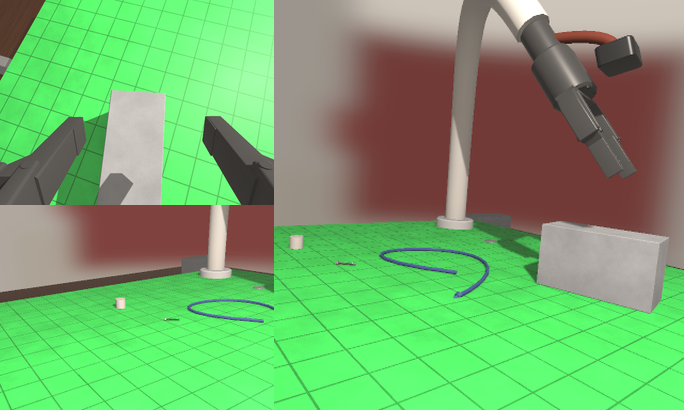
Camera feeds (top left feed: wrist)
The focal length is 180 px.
teleop check: sideways distance from claw to the box? In cm, please. Left 1.0 cm
How far ahead along the tool axis is the box from the TCP? In cm, please. 4.9 cm
I'd like to know the vertical offset, gripper frame, from my fingers' line to the box. In cm, please. Down 5.2 cm
